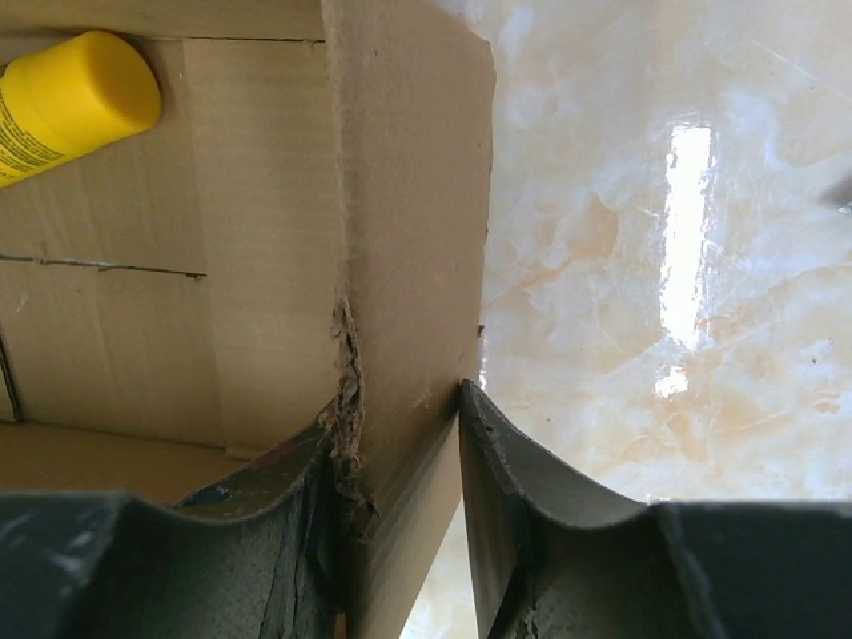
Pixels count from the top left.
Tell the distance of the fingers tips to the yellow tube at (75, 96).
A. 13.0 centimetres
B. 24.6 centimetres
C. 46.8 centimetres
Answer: A
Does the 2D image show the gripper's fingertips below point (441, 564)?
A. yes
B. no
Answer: B
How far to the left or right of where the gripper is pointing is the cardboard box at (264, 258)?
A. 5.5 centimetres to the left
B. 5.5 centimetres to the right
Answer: A
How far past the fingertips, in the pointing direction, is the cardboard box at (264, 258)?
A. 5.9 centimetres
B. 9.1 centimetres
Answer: A
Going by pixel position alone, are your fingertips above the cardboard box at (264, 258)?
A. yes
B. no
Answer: B
